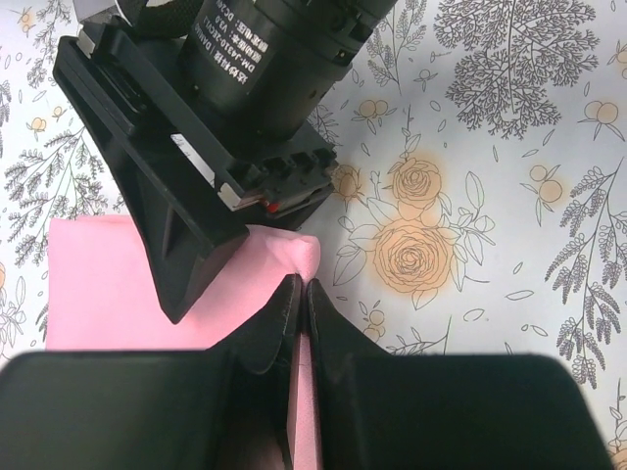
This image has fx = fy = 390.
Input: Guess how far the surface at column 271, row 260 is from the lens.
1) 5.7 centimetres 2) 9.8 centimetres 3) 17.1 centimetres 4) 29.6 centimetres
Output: 3
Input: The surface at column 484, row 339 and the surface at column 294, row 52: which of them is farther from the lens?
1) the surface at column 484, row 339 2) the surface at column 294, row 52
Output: 1
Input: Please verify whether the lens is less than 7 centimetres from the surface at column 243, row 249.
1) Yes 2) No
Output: 2
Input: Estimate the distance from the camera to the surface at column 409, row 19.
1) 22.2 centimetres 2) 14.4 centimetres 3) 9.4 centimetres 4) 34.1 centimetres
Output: 1
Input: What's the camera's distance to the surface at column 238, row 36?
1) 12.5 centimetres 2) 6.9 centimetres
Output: 1
